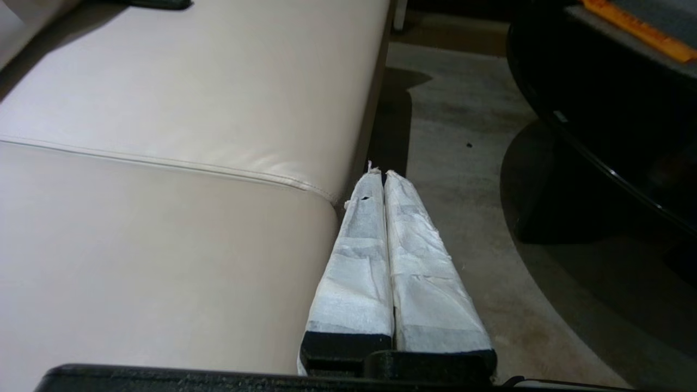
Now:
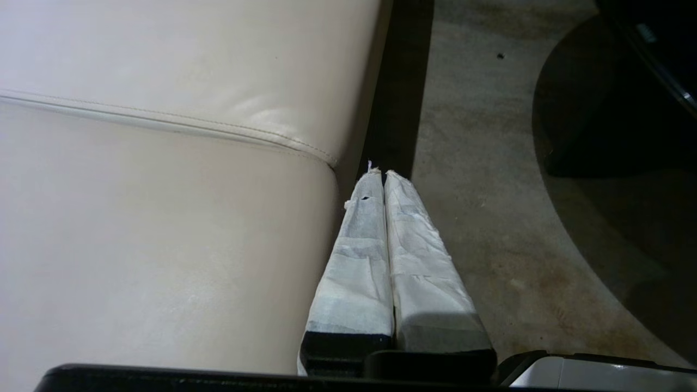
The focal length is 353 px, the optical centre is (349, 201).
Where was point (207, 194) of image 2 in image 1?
[235, 220]
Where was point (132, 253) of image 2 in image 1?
[174, 261]
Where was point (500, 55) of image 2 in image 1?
[469, 145]
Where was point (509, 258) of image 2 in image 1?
[491, 316]
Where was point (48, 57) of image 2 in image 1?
[116, 126]
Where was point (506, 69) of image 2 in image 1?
[475, 155]
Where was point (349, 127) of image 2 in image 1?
[345, 177]
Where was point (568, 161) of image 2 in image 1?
[533, 227]
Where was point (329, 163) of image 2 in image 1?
[331, 202]
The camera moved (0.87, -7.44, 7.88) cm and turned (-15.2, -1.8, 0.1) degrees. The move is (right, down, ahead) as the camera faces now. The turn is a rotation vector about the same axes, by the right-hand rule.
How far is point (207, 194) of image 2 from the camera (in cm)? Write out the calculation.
Same point in image 1: (235, 220)
Lens distortion: small
Without the rotation = (235, 220) rotated by (15.2, 1.8, -0.1) degrees = (245, 126)
Disparity in y = 126 - 194 = -68 px
Pixels from centre = 126 - 201 = -75 px
Depth = (focal length × move down - pixels from centre × move ahead) / disparity = (353 × (-7.44) - (-75) × 7.88) / (-68) = (-2626.32 - (-591)) / (-68) = -2035.32 / (-68) = 29.9 cm
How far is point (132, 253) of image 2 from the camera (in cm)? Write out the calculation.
Same point in image 1: (174, 261)
Lens distortion: small
Without the rotation = (174, 261) rotated by (15.2, 1.8, -0.1) degrees = (189, 167)
Disparity in y = 167 - 253 = -86 px
Pixels from centre = 167 - 201 = -34 px
Depth = (focal length × move down - pixels from centre × move ahead) / disparity = (353 × (-7.44) - (-34) × 7.88) / (-86) = (-2626.32 - (-267.92)) / (-86) = -2358.4 / (-86) = 27.4 cm
